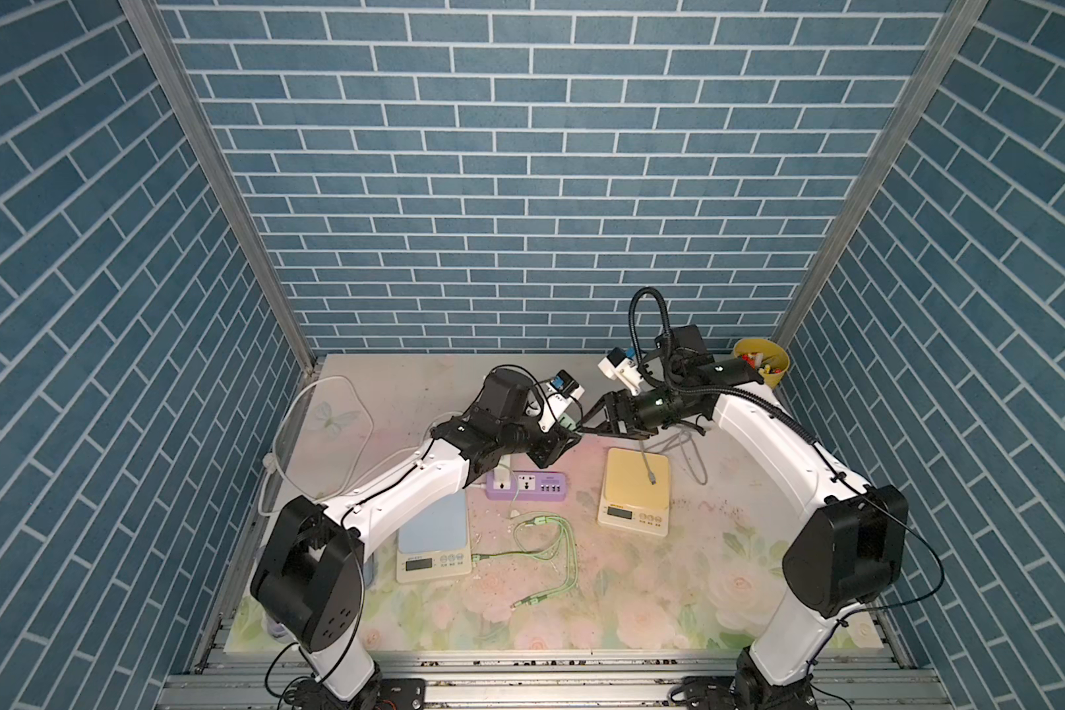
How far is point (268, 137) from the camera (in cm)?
85.6
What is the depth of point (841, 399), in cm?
100.4
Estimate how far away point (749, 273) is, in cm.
107.9
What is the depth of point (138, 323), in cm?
71.5
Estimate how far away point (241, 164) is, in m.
0.89
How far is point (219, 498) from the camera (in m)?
0.92
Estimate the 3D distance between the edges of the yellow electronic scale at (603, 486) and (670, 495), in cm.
13.2
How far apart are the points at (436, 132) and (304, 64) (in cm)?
22.2
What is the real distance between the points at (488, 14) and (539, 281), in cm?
48.7
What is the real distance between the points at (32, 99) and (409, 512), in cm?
64.4
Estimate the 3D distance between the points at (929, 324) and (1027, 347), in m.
0.16
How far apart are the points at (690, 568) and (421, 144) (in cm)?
91.1
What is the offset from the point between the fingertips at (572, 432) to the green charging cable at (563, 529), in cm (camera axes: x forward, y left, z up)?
9.6, 0.8, -19.1
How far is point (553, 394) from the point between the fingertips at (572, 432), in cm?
13.4
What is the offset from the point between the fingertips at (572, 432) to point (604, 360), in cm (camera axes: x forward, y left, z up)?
-3.8, -4.8, 12.2
